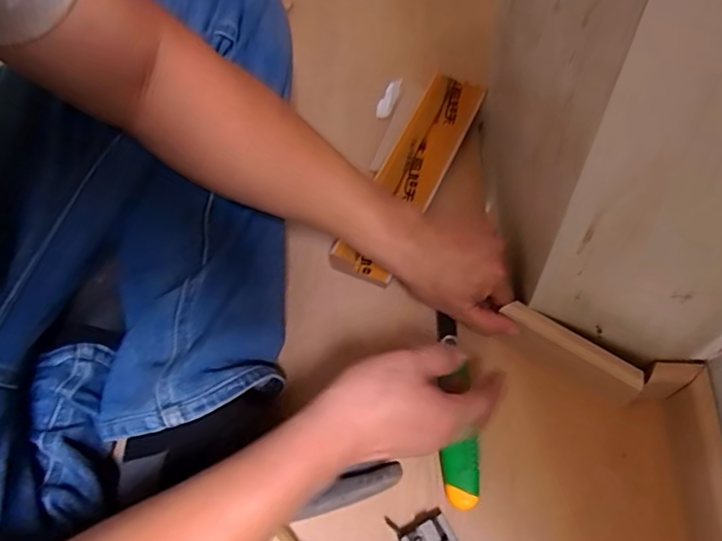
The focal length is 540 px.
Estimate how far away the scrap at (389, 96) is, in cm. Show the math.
Opposite edges: (400, 78), (379, 119)
Physical size ≈ 5.9 cm
Size in pixels = √((400 − 379)² + (119 − 78)²) = 46 px
Distance from the camera = focal length × physical size / size in pixels = 540 × 5.9 / 46 = 69.3 cm
